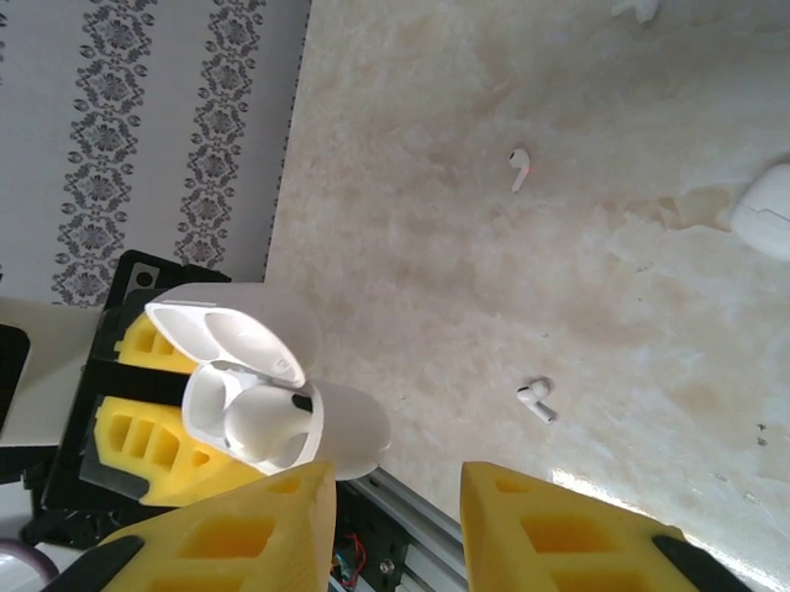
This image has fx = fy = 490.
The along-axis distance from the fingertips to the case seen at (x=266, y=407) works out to 1.2 centimetres.
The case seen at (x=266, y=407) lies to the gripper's left.
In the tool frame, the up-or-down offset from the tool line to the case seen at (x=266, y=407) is 0.9 centimetres up.
